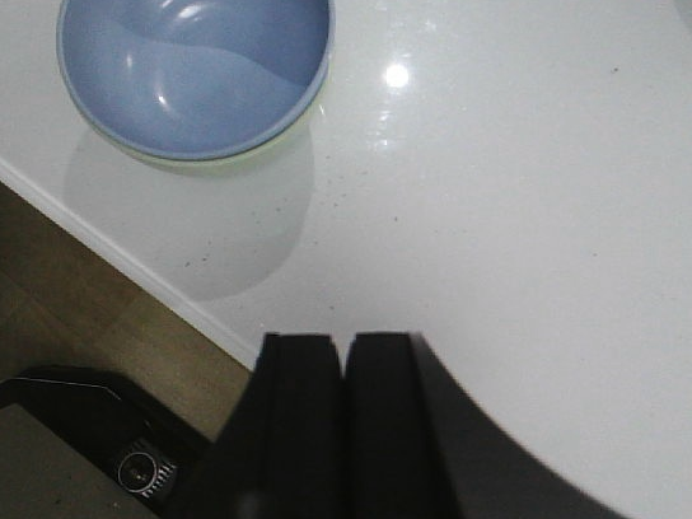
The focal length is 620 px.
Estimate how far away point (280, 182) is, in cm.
35.1
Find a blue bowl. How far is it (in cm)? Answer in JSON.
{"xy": [192, 36], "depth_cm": 35.6}
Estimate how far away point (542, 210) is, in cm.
34.9
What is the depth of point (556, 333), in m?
0.326
